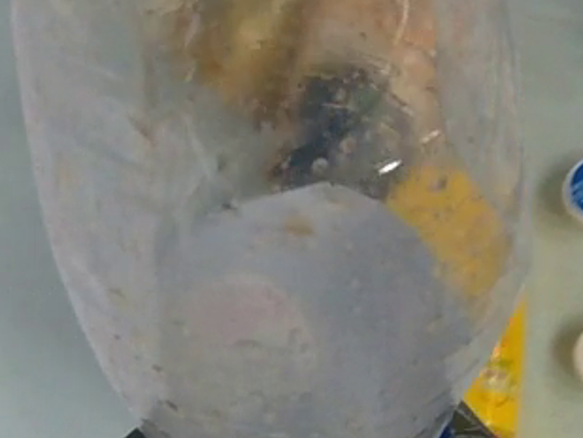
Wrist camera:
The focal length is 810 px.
Which is further off, point (44,365) or point (549,182)?
Options: point (549,182) | point (44,365)
Answer: point (44,365)
Point (449,433) or point (582,176), farther from camera?
Options: point (449,433) | point (582,176)
Answer: point (582,176)
Tell me how far into the scene point (559,68) sits, measured from the camera.
Options: 67.4 cm | 130.5 cm | 34.8 cm
Answer: 34.8 cm
Taking depth into account, what's the distance between point (582,176) and point (549,182)?
Options: 4.0 cm | 2.2 cm | 7.2 cm
Answer: 2.2 cm
Distance of point (570,229) relative to point (449,433)?
Options: 24.1 cm | 48.7 cm
Answer: 24.1 cm
